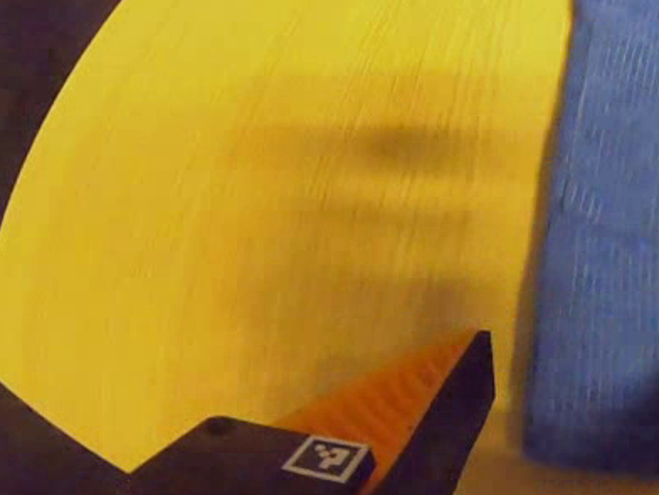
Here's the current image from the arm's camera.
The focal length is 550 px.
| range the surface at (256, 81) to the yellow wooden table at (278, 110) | 29 millimetres |
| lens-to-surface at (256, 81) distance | 253 millimetres |
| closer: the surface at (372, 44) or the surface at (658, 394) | The surface at (658, 394) |
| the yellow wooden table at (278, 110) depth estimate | 238 millimetres |
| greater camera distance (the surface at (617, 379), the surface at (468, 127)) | The surface at (468, 127) |
